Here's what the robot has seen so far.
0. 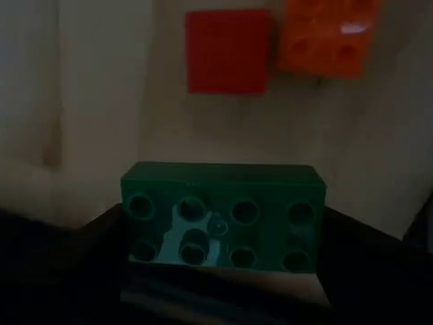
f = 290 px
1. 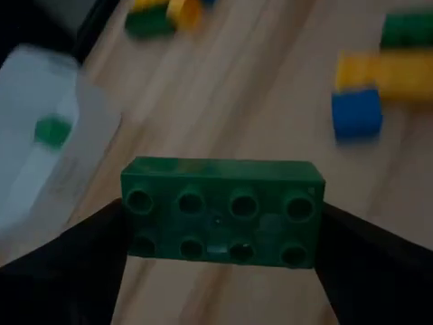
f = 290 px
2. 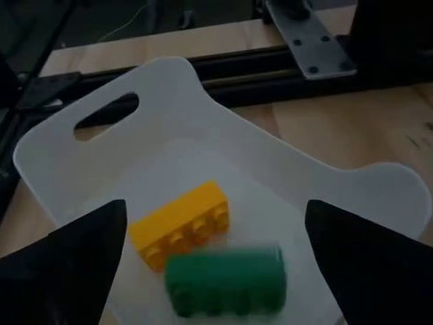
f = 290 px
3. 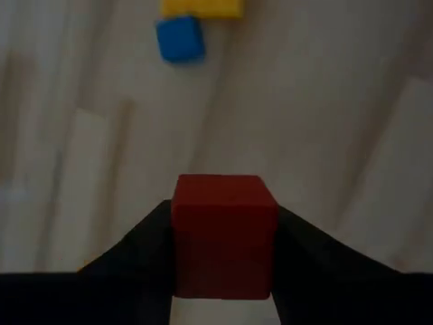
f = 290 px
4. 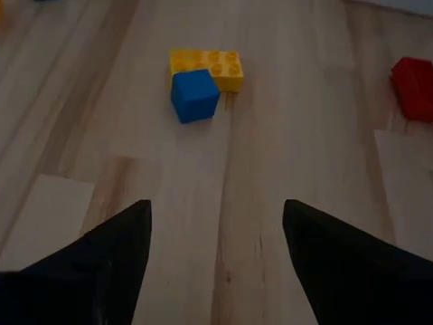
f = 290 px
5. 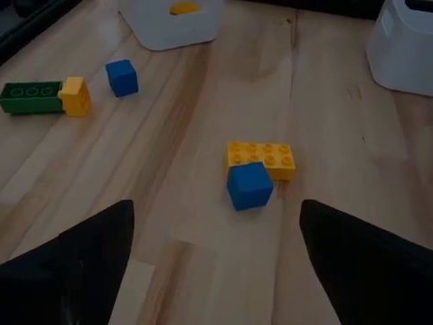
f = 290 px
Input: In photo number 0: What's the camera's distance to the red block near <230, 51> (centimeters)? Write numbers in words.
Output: Eleven centimetres
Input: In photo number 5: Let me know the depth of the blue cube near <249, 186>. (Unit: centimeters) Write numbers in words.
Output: Twenty-five centimetres
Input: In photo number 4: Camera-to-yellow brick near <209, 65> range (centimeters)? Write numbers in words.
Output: Twenty-six centimetres
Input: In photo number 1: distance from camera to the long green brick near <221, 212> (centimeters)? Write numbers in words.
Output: Nine centimetres
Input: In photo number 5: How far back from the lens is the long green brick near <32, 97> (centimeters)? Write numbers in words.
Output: Thirty-two centimetres
